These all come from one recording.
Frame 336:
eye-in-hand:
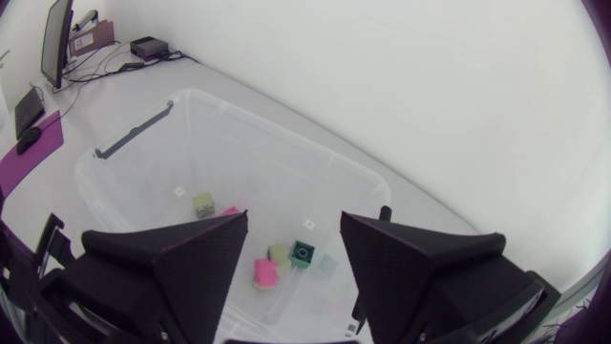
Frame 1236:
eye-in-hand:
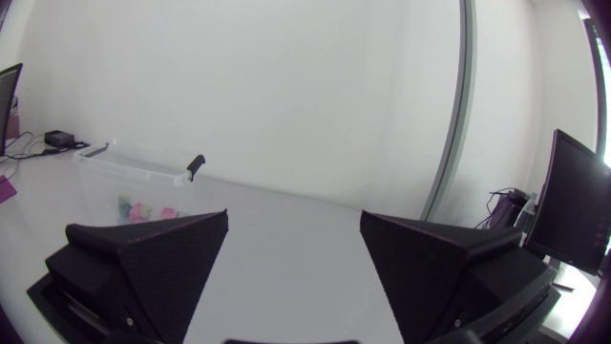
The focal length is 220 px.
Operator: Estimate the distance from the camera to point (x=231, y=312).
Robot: approx. 10.7 inches
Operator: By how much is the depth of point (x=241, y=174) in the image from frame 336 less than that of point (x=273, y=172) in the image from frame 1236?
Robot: 20.7 inches
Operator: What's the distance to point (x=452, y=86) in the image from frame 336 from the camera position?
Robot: approx. 13.4 inches
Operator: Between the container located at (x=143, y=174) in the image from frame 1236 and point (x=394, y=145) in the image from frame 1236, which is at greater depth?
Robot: point (x=394, y=145) in the image from frame 1236
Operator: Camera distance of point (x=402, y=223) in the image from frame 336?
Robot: approx. 15.6 inches
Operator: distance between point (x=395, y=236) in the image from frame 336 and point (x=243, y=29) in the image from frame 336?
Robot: approx. 25.7 inches
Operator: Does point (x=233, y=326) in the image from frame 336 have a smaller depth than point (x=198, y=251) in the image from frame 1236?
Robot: no
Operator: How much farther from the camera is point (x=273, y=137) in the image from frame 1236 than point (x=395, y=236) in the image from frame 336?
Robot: 28.1 inches
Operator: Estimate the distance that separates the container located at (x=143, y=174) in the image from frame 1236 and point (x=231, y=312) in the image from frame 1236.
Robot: approx. 10.5 inches
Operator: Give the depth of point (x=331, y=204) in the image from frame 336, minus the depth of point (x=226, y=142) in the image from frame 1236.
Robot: -20.4 inches
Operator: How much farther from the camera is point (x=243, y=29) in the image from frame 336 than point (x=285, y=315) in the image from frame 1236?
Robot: 9.6 inches
